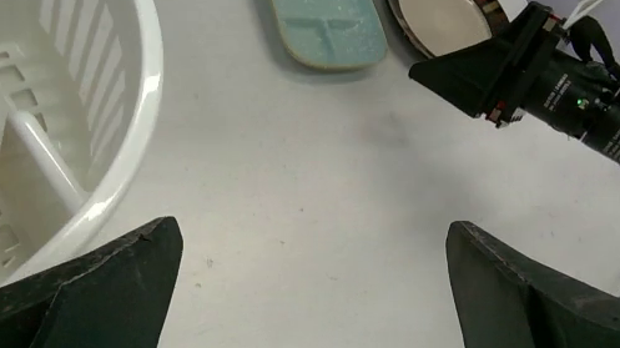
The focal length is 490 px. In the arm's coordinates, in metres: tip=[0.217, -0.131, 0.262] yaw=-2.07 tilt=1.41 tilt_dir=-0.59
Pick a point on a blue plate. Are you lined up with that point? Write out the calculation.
Blue plate: pixel (328, 21)
Going straight down, the gripper lands at: (150, 347)
Error right in the image ~ 0.124 m
Error up in the image ~ 0.350 m
Image right, in the arm's axes = (cos(yaw), sin(yaw)) = (cos(-2.07), sin(-2.07)) = (-0.479, -0.878)
Image up, in the arm's axes = (-sin(yaw), cos(yaw)) = (0.878, -0.479)
Move = error right * image right + error up * image up = 0.124 * (-0.479, -0.878) + 0.350 * (0.878, -0.479) = (0.248, -0.277) m
Goal = tip + move = (0.217, -0.131) + (0.248, -0.277) = (0.465, -0.408) m
Distance to move = sqrt(0.248**2 + (-0.277)**2) = 0.372 m
Lined up (within 0.02 m)? 0.372 >= 0.02, so no
